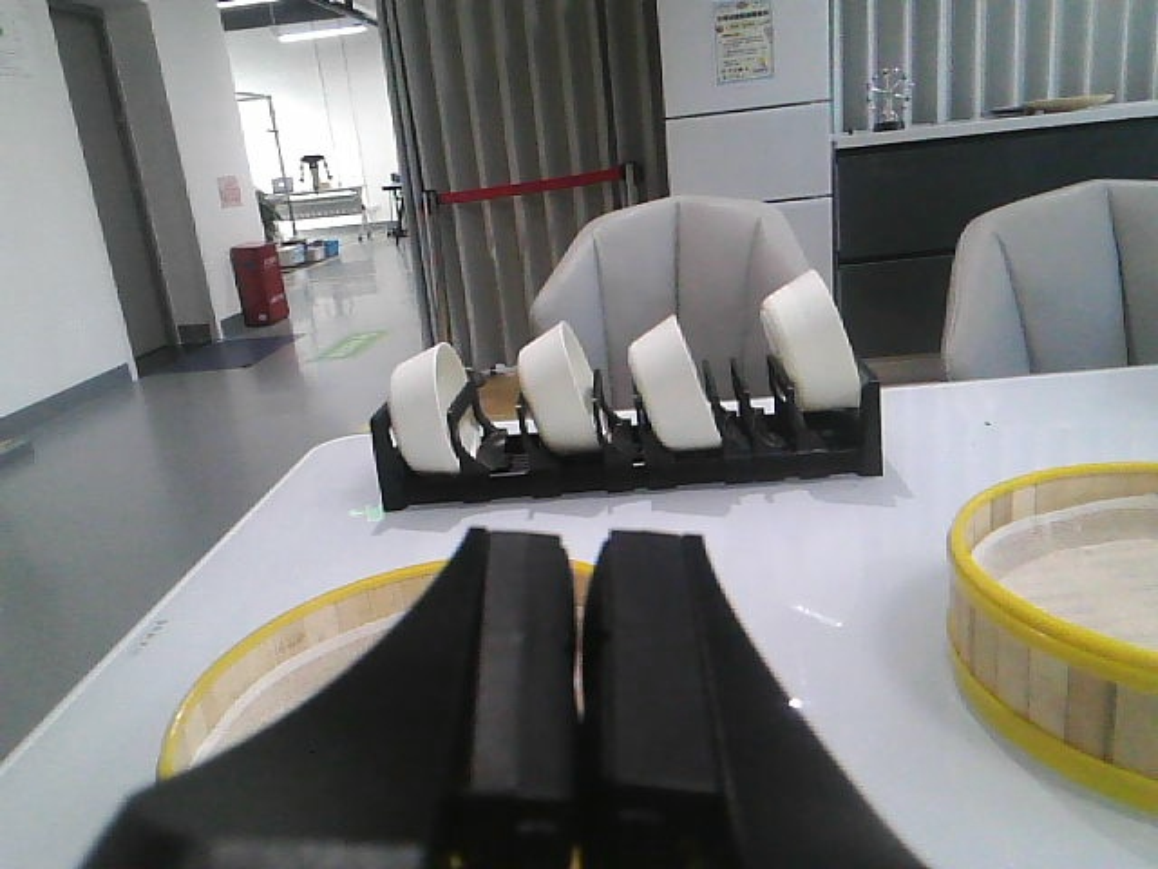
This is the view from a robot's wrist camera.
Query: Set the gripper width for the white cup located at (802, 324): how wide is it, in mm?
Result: roughly 54 mm
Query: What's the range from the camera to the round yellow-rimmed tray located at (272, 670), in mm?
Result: roughly 433 mm
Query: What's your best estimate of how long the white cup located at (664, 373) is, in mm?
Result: roughly 105 mm
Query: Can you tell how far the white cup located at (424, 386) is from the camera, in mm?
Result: roughly 722 mm
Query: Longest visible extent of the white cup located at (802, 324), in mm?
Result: roughly 107 mm
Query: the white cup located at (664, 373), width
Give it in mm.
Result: roughly 46 mm
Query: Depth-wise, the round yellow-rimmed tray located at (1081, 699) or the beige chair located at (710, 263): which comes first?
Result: the round yellow-rimmed tray
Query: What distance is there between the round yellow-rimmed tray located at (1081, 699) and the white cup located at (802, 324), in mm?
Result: roughly 384 mm
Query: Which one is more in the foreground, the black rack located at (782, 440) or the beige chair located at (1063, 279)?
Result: the black rack
